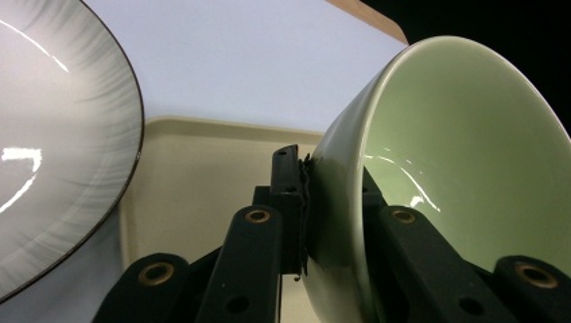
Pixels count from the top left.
Tell me the distance from the camera to point <113, 16>. (in centimeters)
Around 19.7 cm
Tell me the distance from the camera to point <276, 65>. (in centimeters)
Around 28.7 cm
Tell me the distance from the camera to point <325, 49>. (in centimeters)
Around 36.0 cm
Tell me the distance from the camera to point <81, 226>. (in centimeters)
Around 12.0 cm
Tell me the distance from the camera to point <23, 158>. (in centimeters)
Around 13.3 cm
Tell me the distance from the camera to point <428, 240>. (in centimeters)
Around 6.3 cm
What depth does the camera see point <189, 42> at? (in centimeters)
Around 22.9 cm
Please determine how far apart point <81, 226> and point <189, 42> are. (in centimeters)
Around 16.4 cm
